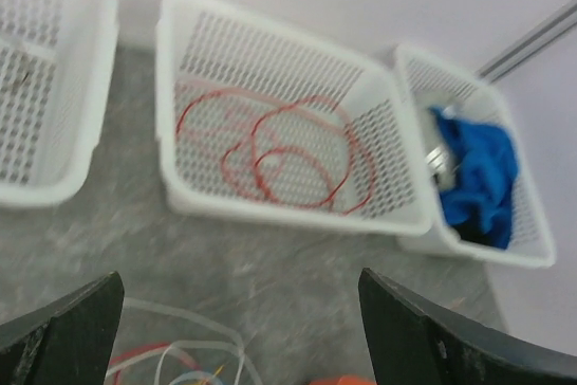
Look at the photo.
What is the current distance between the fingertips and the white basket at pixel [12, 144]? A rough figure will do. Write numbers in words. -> Three hundred fifty-seven millimetres
